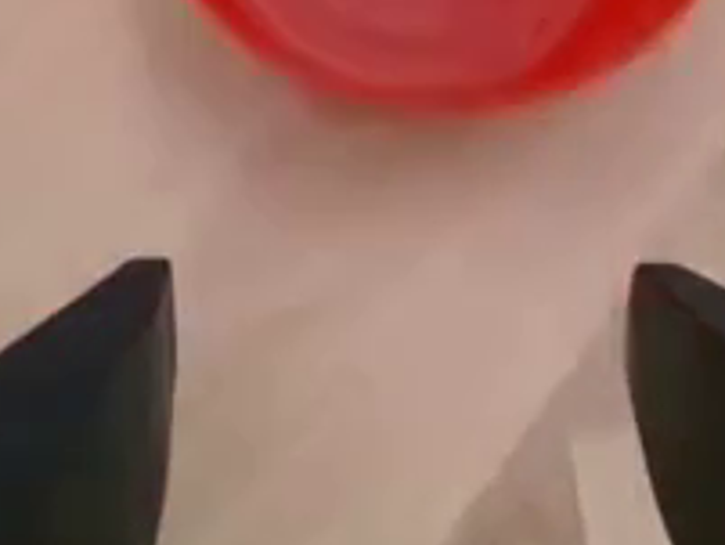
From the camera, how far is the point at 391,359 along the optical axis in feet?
0.872

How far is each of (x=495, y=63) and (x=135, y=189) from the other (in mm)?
87

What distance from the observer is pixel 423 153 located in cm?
27.5

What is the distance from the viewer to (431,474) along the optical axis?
262 mm

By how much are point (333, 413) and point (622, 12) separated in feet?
0.344

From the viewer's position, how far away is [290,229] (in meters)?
0.269

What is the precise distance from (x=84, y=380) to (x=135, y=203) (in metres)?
0.191

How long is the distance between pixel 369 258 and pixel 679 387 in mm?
175

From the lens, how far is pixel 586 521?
39.2 centimetres

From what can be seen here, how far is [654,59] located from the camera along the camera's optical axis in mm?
284

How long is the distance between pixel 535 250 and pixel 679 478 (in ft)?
0.582

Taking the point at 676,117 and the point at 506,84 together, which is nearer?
the point at 506,84

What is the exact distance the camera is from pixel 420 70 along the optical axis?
0.798ft

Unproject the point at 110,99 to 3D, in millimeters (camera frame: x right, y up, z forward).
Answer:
(-59, 41, 271)

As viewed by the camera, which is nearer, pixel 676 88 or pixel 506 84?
pixel 506 84

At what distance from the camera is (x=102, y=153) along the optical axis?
268 millimetres

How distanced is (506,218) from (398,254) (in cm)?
2.7

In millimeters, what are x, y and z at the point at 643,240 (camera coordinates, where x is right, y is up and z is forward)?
(64, 8, 276)

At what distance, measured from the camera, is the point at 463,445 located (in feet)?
0.865

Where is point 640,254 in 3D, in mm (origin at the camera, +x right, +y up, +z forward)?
(63, 5, 275)
